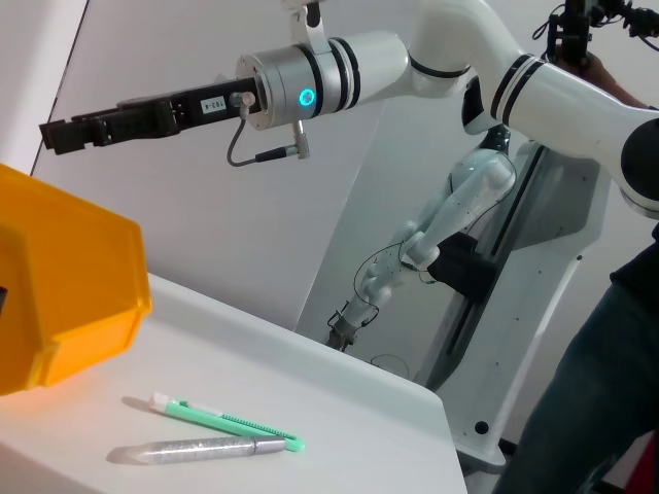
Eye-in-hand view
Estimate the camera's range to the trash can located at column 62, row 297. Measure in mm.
about 506 millimetres
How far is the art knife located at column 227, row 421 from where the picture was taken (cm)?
about 48.8 centimetres
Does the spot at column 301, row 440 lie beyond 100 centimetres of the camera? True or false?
false
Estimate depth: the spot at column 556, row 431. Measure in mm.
about 1467 millimetres
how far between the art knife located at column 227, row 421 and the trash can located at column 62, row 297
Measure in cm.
about 16.5 centimetres
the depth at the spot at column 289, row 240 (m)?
about 0.842 metres
